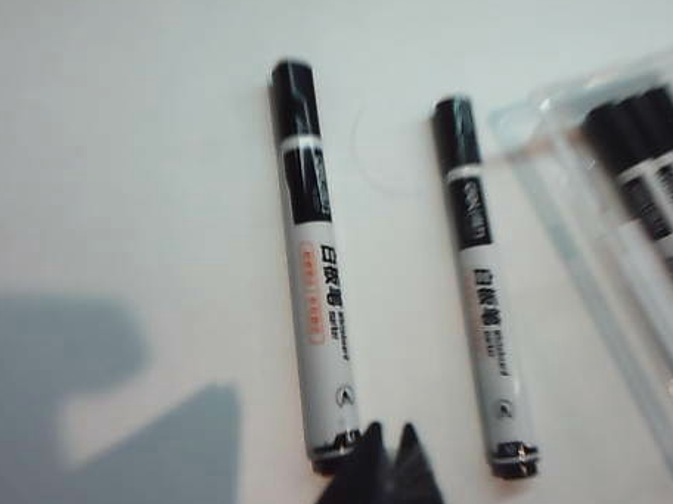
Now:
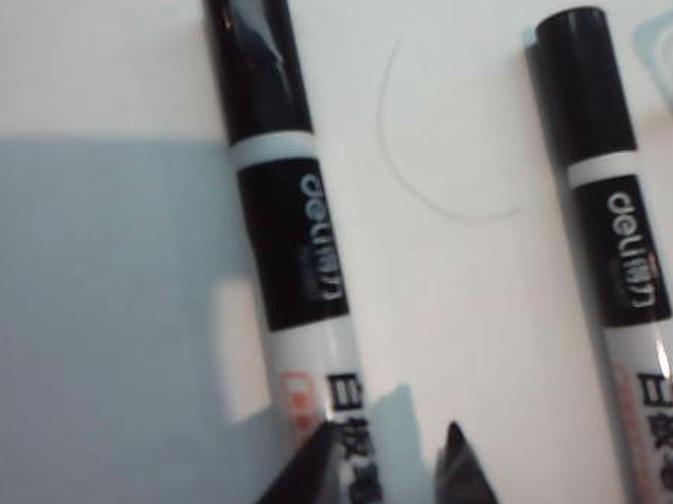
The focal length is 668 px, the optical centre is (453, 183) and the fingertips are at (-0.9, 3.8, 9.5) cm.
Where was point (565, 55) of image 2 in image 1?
[449, 119]
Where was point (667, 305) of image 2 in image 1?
[491, 237]
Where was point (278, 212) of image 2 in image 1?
[302, 171]
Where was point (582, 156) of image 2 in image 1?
[453, 167]
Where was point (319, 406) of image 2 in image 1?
[316, 258]
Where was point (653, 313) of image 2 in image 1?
[483, 240]
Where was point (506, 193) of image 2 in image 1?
[414, 185]
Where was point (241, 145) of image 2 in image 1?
[286, 140]
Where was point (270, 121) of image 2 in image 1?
[301, 129]
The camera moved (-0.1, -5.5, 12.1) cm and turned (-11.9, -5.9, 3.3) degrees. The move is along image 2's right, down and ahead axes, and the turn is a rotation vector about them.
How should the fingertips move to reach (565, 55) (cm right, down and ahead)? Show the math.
In image 1: (449, 119)
Lens distortion: small
With the camera's turn undone = (449, 119) rotated by (11.9, 5.9, -3.3) degrees = (512, -28)
Shift in y = -28 - 55 = -83 px
Pixels from centre = -28 - 183 = -211 px
Depth = (focal length · move down - pixels from centre · move ahead) / shift = (668 · (-5.5) - (-211) · 12.1) / (-83) = (-3674 - (-2553.1)) / (-83) = -1120.9 / (-83) = 13.5 cm
Right of the camera = (x - centre x) · depth / focal length = (565 - 453) · 13.5 / 668 = 2.3 cm
Down from the camera = (y - centre y) · depth / focal length = (55 - 183) · 13.5 / 668 = -2.6 cm
Offset = (right, down, depth) - fingertips = (2.3, -2.6, 13.5) - (-0.9, 3.8, 9.5) = (3.2, -6.4, 4.0) cm
Would the fingertips close on that exact spot? no
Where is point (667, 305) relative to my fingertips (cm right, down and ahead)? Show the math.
In image 1: (491, 237)
Lens distortion: small
With the camera's turn undone = (491, 237) rotated by (11.9, 5.9, -3.3) degrees = (560, 93)
Shift in y = 93 - 305 = -212 px
Pixels from centre = 93 - 183 = -90 px
Depth = (focal length · move down - pixels from centre · move ahead) / shift = (668 · (-5.5) - (-90) · 12.1) / (-212) = (-3674 - (-1089)) / (-212) = -2585 / (-212) = 12.2 cm
Right of the camera = (x - centre x) · depth / focal length = (667 - 453) · 12.2 / 668 = 3.9 cm
Down from the camera = (y - centre y) · depth / focal length = (305 - 183) · 12.2 / 668 = 2.2 cm
Offset = (right, down, depth) - fingertips = (3.9, 2.2, 12.2) - (-0.9, 3.8, 9.5) = (4.8, -1.6, 2.7) cm
Would the fingertips close on that exact spot? no
